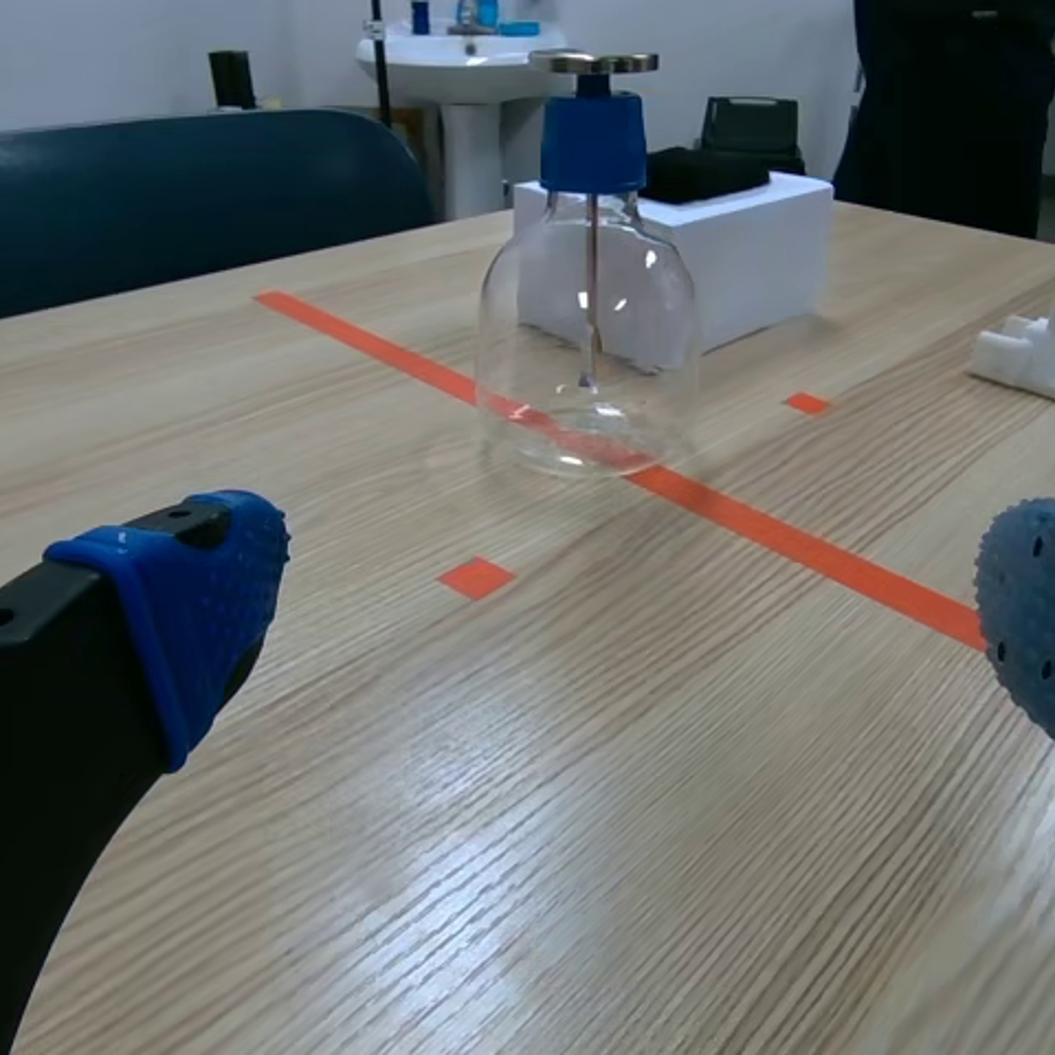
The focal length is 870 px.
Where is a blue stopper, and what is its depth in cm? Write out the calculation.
Pixel: (596, 143)
Edges: (546, 135), (645, 135)
Apparent size = 645 - 546 = 99 px
Real size: about 3.6 cm
Distance = focal length * real size / apparent size = 870 * 3.6 / 99 = 31.6 cm
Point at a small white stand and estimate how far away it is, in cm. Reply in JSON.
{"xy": [1040, 357], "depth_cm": 43.9}
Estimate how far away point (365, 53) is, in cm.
209.8
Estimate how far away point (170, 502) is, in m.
0.339
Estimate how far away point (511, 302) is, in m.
0.335
